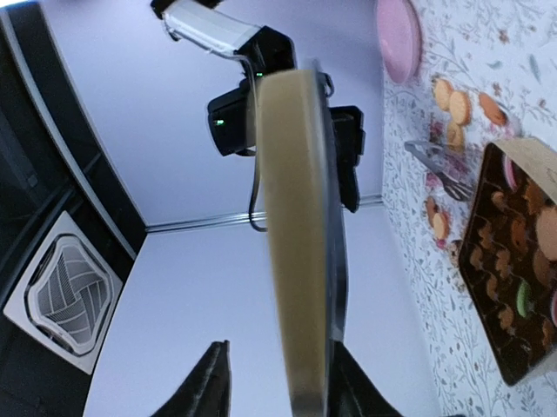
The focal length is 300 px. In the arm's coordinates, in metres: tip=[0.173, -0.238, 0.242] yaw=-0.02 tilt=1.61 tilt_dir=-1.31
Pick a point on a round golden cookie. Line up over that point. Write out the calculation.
Round golden cookie: at (459, 103)
Where the gripper would land: right of the image
Error right in the image: about 0.052 m (measured in the arm's xy plane; from this camera angle, the point appears left of the landing spot)
Error up in the image: about -0.299 m
Image right, in the arm's axes = (cos(yaw), sin(yaw)) = (cos(-0.02), sin(-0.02)) = (1.000, -0.020)
Image up, in the arm's axes = (-sin(yaw), cos(yaw)) = (0.020, 1.000)
Move = error right * image right + error up * image up = 0.052 * (1.000, -0.020) + (-0.299) * (0.020, 1.000) = (0.046, -0.300) m
Target = tip + move = (0.173, -0.238) + (0.046, -0.300) = (0.219, -0.538) m
Distance to move = sqrt(0.046^2 + (-0.300)^2) = 0.304 m
Lined up before the move (within 0.02 m)? 0.304 >= 0.02, so no
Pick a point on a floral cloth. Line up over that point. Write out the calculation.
Floral cloth: at (493, 47)
Where the gripper would land: right of the image
Error right in the image: about -0.040 m
Error up in the image: about -0.255 m
Image right, in the arm's axes = (cos(yaw), sin(yaw)) = (cos(-0.02), sin(-0.02)) = (1.000, -0.020)
Image up, in the arm's axes = (-sin(yaw), cos(yaw)) = (0.020, 1.000)
Move = error right * image right + error up * image up = -0.040 * (1.000, -0.020) + (-0.255) * (0.020, 1.000) = (-0.045, -0.254) m
Target = tip + move = (0.173, -0.238) + (-0.045, -0.254) = (0.128, -0.492) m
Distance to move = sqrt((-0.045)^2 + (-0.254)^2) = 0.258 m
Lined up before the move (within 0.02 m)? 0.258 >= 0.02, so no
